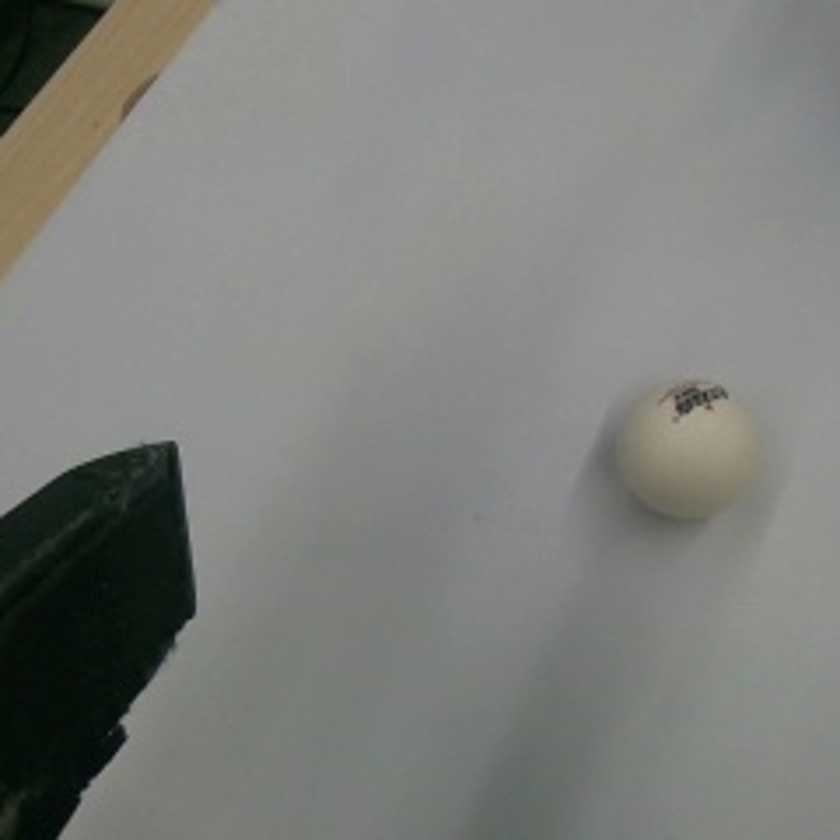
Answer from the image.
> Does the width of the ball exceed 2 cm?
Yes
